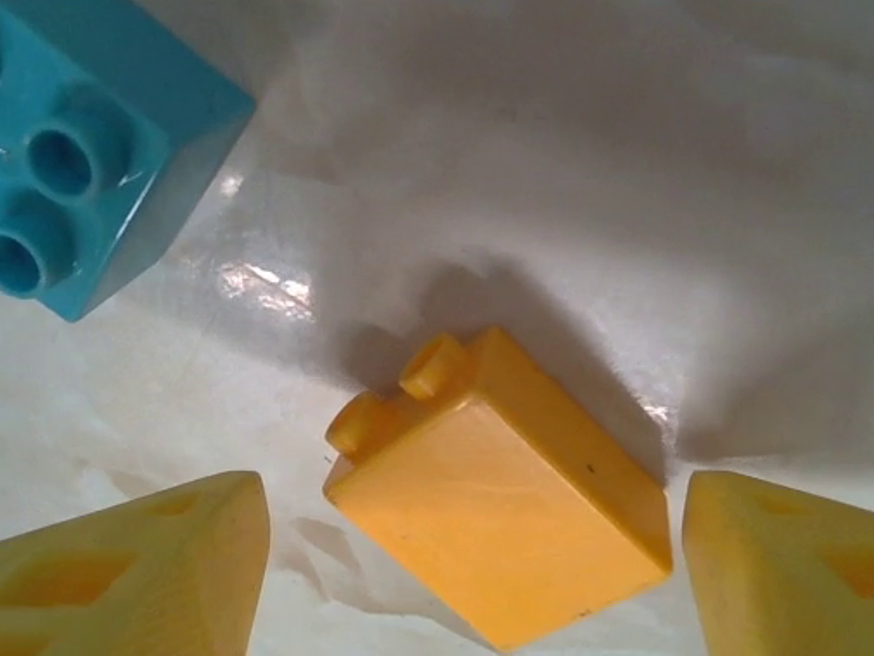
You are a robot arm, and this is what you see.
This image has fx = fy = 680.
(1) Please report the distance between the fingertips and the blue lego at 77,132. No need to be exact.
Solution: roughly 3 inches
